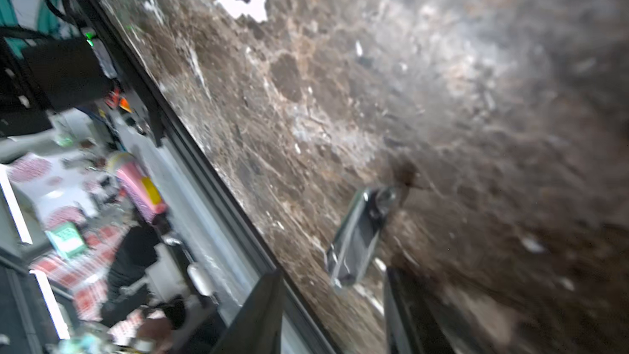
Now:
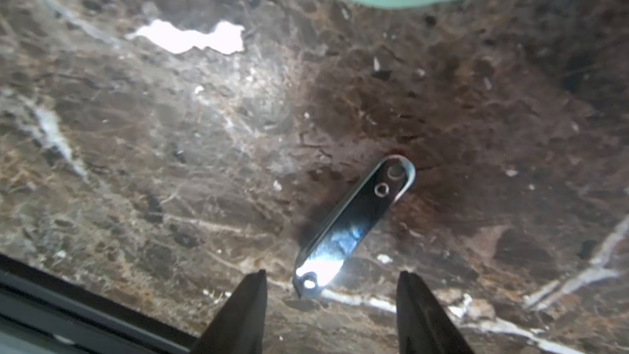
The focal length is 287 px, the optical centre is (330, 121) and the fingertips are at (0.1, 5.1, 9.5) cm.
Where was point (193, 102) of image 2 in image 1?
[246, 60]
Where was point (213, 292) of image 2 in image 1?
[271, 216]
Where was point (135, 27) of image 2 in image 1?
out of view
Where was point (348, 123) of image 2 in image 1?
[341, 108]
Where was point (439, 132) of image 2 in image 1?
[428, 147]
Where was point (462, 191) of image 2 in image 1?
[460, 235]
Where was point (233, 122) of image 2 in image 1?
[267, 82]
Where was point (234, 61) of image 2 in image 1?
[262, 29]
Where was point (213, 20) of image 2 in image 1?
out of view
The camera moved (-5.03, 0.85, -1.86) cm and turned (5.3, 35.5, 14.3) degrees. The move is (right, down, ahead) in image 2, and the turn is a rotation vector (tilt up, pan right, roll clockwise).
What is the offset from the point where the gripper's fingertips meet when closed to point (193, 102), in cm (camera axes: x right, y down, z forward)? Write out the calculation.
Same point in image 1: (246, 60)
Lens distortion: small
Corrected for the turn = (246, 60) rotated by (-5.3, -35.5, -14.3) degrees = (-49, 127)
Disparity in x = -49 − 193 = -242 px
Pixels from centre = -49 − 330 = -379 px
Depth = (focal length × move right − pixels from centre × move ahead) ÷ disparity = (287 × (-5.03) − (-379) × (-1.86)) ÷ (-242) = (-1443.61 − 704.94) ÷ (-242) = -2148.55 ÷ (-242) = 8.9 cm
Right of the camera = (x − centre x) × depth ÷ focal length = (193 − 330) × 8.9 ÷ 287 = -4.2 cm
Down from the camera = (y − centre y) × depth ÷ focal length = (102 − 121) × 8.9 ÷ 287 = -0.6 cm
From the fingertips = (right, down, depth) − fingertips = (-4.2, -0.6, 8.9) − (0.1, 5.1, 9.5) = (-4.3, -5.7, -0.6) cm
Between the fingers? no
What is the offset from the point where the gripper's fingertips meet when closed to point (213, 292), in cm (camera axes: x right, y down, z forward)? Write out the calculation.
Same point in image 1: (271, 216)
Lens distortion: small
Corrected for the turn = (271, 216) rotated by (-5.3, -35.5, -14.3) degrees = (63, 339)
Disparity in x = 63 − 213 = -150 px
Pixels from centre = 63 − 330 = -267 px
Depth = (focal length × move right − pixels from centre × move ahead) ÷ disparity = (287 × (-5.03) − (-267) × (-1.86)) ÷ (-150) = (-1443.61 − 496.62) ÷ (-150) = -1940.23 ÷ (-150) = 12.9 cm
Right of the camera ≈ -5.3 cm
Down from the camera ≈ 7.2 cm
From the fingertips = (right, down, depth) − fingertips = (-5.3, 7.2, 12.9) − (0.1, 5.1, 9.5) = (-5.4, 2.1, 3.4) cm
Between the fingers? no
